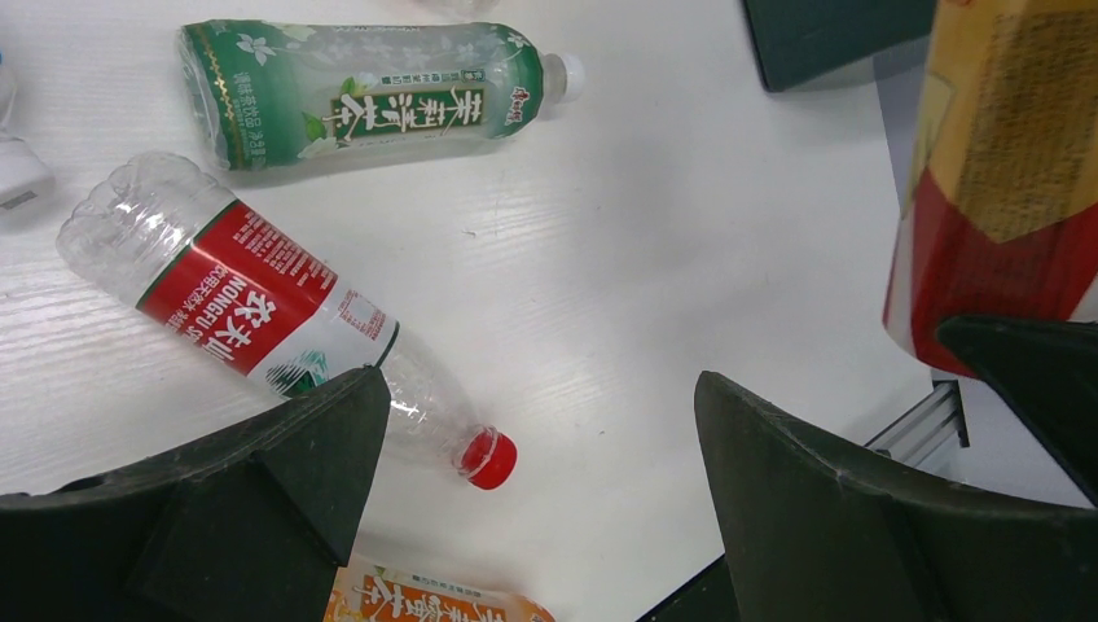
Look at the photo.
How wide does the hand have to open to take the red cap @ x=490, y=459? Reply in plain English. Measured across, the red cap @ x=490, y=459 comes to 2.7 cm.
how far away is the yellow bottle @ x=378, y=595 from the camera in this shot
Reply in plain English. Judging by eye, the yellow bottle @ x=378, y=595 is 26.0 cm from the camera.
